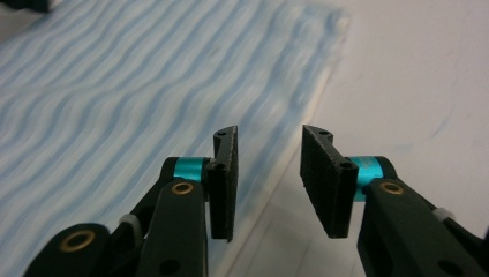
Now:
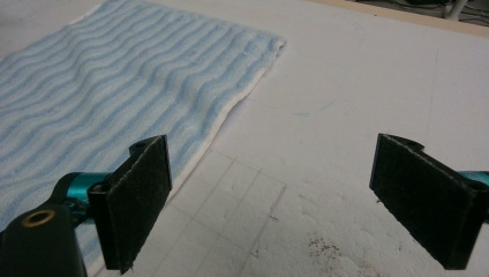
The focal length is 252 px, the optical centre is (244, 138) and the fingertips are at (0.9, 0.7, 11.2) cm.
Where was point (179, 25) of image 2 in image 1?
[187, 4]
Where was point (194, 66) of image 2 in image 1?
[222, 73]
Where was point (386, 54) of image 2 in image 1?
out of view
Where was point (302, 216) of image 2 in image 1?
out of view
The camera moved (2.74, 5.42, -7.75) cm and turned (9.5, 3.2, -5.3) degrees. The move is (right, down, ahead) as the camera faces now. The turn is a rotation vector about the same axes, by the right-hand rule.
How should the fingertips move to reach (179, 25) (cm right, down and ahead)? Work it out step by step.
Match in image 1: (187, 4)
Lens distortion: small
Corrected for the turn = (187, 4) rotated by (-9.5, -3.2, 5.3) degrees = (187, 47)
Shift in y = 47 − 25 = 22 px
Pixels from centre = 47 − 138 = -91 px
Depth = (focal length × move down − pixels from centre × move ahead) / shift = (252 × 5.42 − (-91) × (-7.75)) / 22 = (1365.84 − 705.25) / 22 = 660.59 / 22 = 30.0 cm
Right of the camera = (x − centre x) × depth / focal length = (179 − 244) × 30.0 / 252 = -7.7 cm
Down from the camera = (y − centre y) × depth / focal length = (25 − 138) × 30.0 / 252 = -13.5 cm
From the fingertips = (right, down, depth) − fingertips = (-7.7, -13.5, 30.0) − (0.9, 0.7, 11.2) = (-8.6, -14.2, 18.8) cm
Is that point where the fingertips would close? no
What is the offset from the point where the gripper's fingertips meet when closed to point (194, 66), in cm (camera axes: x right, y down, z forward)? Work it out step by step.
Match in image 1: (222, 73)
Lens distortion: small
Corrected for the turn = (222, 73) rotated by (-9.5, -3.2, 5.3) degrees = (213, 113)
Shift in y = 113 − 66 = 47 px
Pixels from centre = 113 − 138 = -25 px
Depth = (focal length × move down − pixels from centre × move ahead) / shift = (252 × 5.42 − (-25) × (-7.75)) / 47 = (1365.84 − 193.75) / 47 = 1172.09 / 47 = 24.9 cm
Right of the camera = (x − centre x) × depth / focal length = (194 − 244) × 24.9 / 252 = -4.9 cm
Down from the camera = (y − centre y) × depth / focal length = (66 − 138) × 24.9 / 252 = -7.1 cm
From the fingertips = (right, down, depth) − fingertips = (-4.9, -7.1, 24.9) − (0.9, 0.7, 11.2) = (-5.8, -7.8, 13.7) cm
Is that point where the fingertips would close? no
